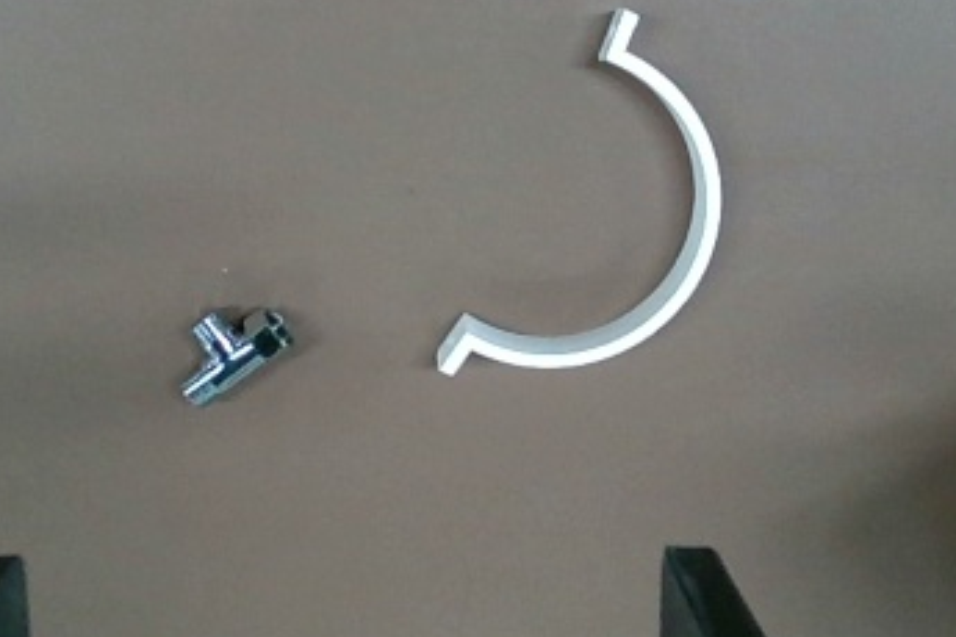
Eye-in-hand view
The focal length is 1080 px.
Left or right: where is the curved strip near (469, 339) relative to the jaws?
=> right
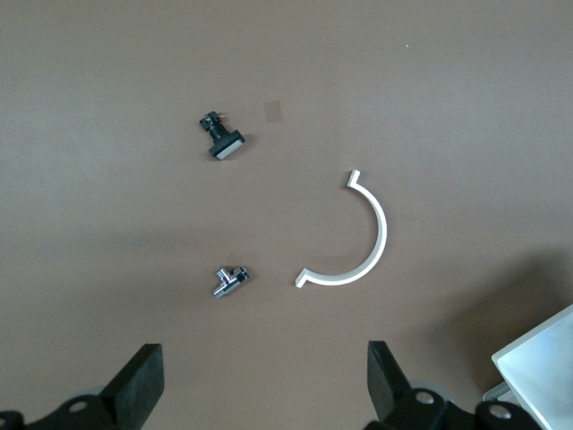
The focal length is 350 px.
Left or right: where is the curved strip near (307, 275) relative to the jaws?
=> right
